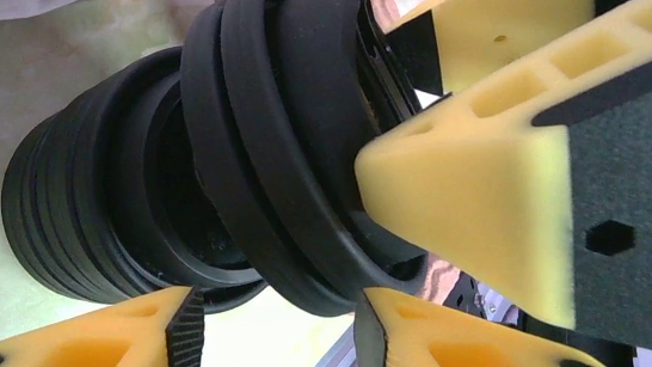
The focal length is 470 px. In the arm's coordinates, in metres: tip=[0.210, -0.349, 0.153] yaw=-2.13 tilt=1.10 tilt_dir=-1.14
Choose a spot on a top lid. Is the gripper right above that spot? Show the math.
Top lid: pixel (290, 133)
Spot straight below the gripper: (277, 279)
Error right in the image ≈ -0.011 m, ignoring height (the point only appears right of the landing spot because of the viewpoint)
Error up in the image ≈ 0.026 m
Image right, in the arm's axes = (cos(yaw), sin(yaw)) = (cos(-2.13), sin(-2.13)) = (-0.531, -0.848)
Image up, in the arm's axes = (-sin(yaw), cos(yaw)) = (0.848, -0.531)
Move = error right × image right + error up × image up = -0.011 × (-0.531, -0.848) + 0.026 × (0.848, -0.531) = (0.028, -0.004) m
Goal = tip + move = (0.210, -0.349) + (0.028, -0.004) = (0.238, -0.353) m
Length of the move = √(0.028² + (-0.004)²) = 0.028 m
Lined up (within 0.02 m)? 0.028 ≥ 0.02, so no
